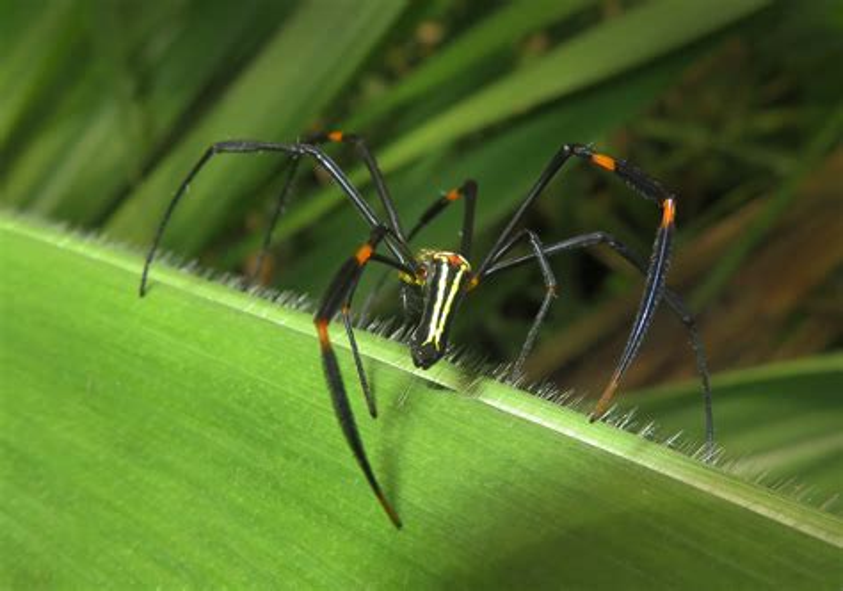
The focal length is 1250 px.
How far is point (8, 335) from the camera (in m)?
0.162
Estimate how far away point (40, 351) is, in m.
0.158
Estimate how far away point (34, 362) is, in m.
0.158
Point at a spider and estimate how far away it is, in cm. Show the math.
Position in the image: (456, 269)
Endpoints: (157, 237), (685, 307)
Apparent size = √((685 − 157)² + (307 − 237)²) = 533 px
Real size ≈ 7.5 cm
Depth = focal length × real size / apparent size = 1250 × 7.5 / 533 = 17.6 cm
